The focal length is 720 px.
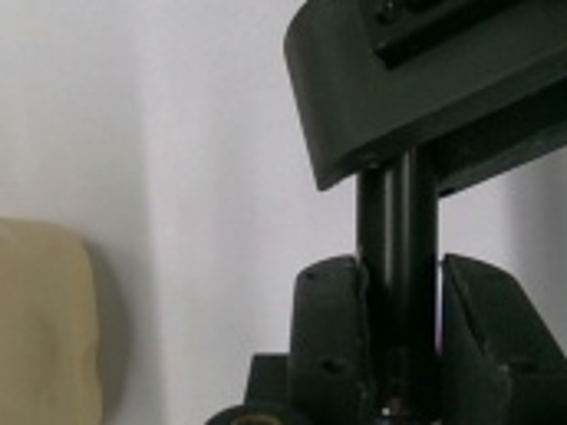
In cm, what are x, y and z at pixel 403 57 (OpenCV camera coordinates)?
(1.2, -1.6, 7.4)

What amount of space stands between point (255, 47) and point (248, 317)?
0.281 ft

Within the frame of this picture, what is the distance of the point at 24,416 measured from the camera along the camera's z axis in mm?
201

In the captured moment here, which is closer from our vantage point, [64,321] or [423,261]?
[423,261]

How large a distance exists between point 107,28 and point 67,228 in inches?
2.71

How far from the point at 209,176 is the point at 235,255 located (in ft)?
0.089

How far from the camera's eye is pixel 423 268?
87 millimetres

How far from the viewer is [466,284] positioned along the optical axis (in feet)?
0.285

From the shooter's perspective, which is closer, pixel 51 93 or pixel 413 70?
pixel 413 70

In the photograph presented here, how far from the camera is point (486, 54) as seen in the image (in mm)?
70

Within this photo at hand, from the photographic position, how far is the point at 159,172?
9.53 inches

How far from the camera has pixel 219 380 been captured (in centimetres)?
23.4

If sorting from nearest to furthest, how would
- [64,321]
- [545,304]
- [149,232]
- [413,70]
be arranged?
1. [413,70]
2. [545,304]
3. [64,321]
4. [149,232]

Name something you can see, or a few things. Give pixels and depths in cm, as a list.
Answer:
- slim black pen (393, 196): 8.6 cm

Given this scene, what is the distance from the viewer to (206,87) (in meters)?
0.237

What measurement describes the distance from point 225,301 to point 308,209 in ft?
0.135

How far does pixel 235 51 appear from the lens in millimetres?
234

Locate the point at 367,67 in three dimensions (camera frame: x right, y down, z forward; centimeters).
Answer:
(0.9, -1.5, 7.7)
